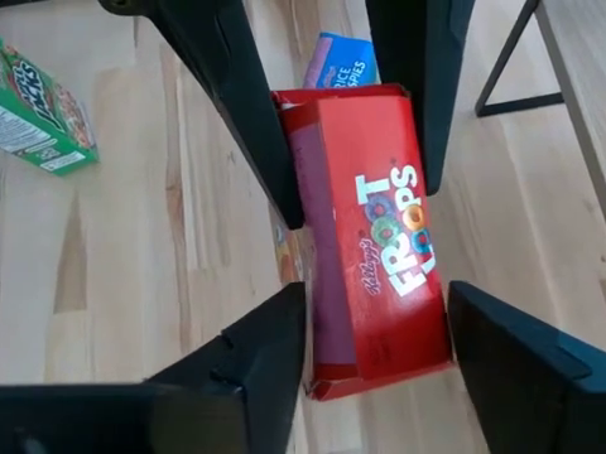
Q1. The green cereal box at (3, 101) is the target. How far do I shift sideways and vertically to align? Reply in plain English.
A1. About 26.3 centimetres to the left and 3.8 centimetres up.

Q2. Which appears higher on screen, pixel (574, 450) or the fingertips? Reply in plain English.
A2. The fingertips are higher in the picture.

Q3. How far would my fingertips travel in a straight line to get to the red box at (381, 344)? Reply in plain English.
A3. roughly 2.2 centimetres

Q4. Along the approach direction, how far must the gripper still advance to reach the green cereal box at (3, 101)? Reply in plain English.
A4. 21.7 centimetres more.

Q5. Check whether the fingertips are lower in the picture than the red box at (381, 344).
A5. No.

